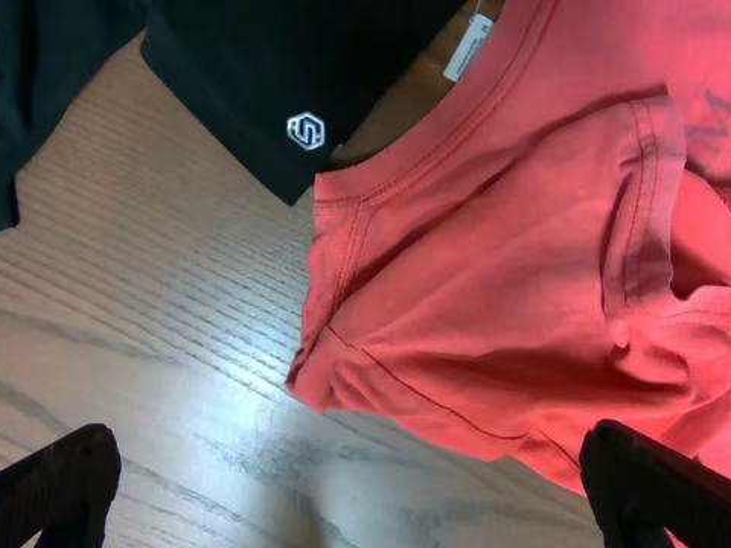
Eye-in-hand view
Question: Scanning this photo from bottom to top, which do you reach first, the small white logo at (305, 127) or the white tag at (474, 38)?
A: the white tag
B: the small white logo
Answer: B

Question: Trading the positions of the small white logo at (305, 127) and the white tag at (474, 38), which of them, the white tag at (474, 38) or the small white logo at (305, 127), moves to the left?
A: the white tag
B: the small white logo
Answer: A

